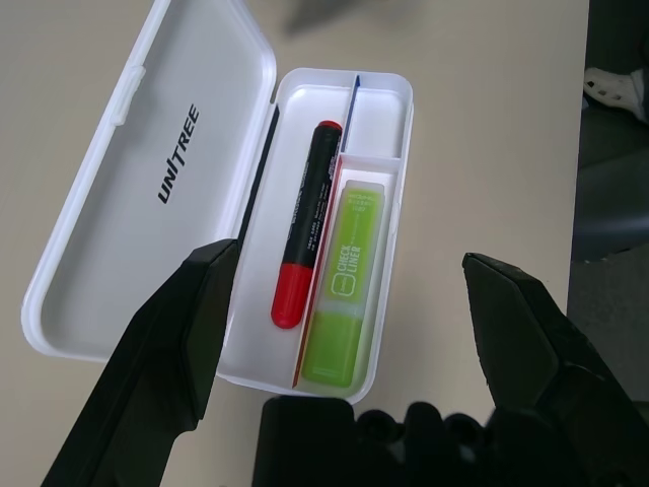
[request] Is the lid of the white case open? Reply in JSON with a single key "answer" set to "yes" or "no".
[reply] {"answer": "yes"}
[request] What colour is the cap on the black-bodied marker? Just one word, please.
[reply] Red
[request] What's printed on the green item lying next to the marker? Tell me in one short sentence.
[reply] It has the words "CHECK LINER" and a rounded square symbol in white.
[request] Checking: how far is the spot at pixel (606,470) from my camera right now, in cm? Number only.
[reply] 6.3
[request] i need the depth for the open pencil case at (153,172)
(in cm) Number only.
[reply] 18.6
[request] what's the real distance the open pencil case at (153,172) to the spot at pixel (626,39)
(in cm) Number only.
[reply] 150.8
